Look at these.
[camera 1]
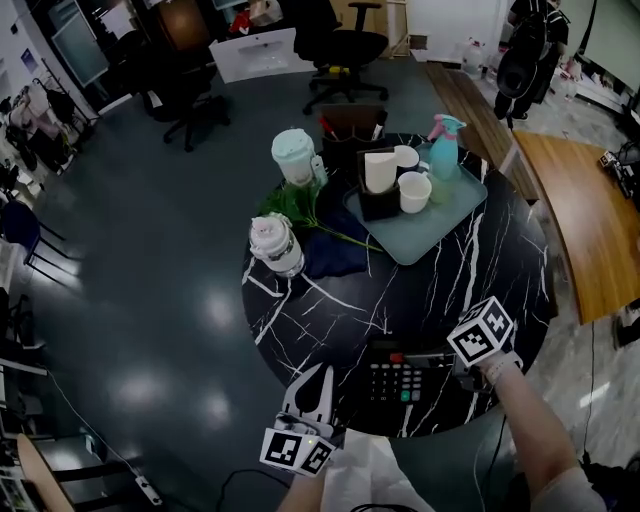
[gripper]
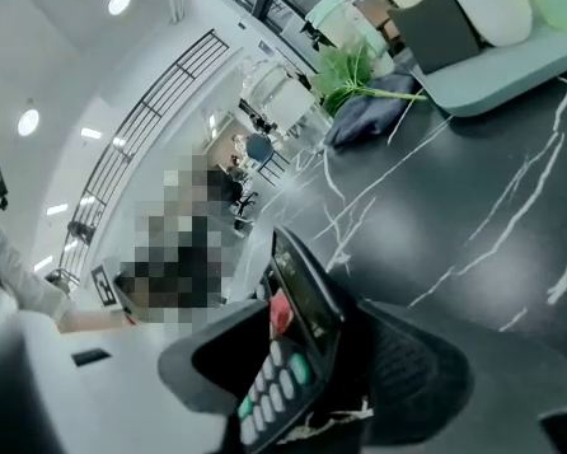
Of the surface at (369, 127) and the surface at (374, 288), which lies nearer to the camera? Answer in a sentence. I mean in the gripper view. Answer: The surface at (374, 288) is closest.
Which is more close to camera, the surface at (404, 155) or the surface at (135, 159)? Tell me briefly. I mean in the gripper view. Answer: the surface at (404, 155)
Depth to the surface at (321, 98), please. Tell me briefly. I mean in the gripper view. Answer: 32.0 cm, roughly.
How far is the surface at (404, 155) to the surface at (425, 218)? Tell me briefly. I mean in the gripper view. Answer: About 7.4 cm.
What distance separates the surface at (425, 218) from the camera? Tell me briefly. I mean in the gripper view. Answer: Around 10.2 cm.
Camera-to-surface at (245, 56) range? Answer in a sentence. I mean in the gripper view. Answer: The surface at (245, 56) sits about 376.5 cm away.
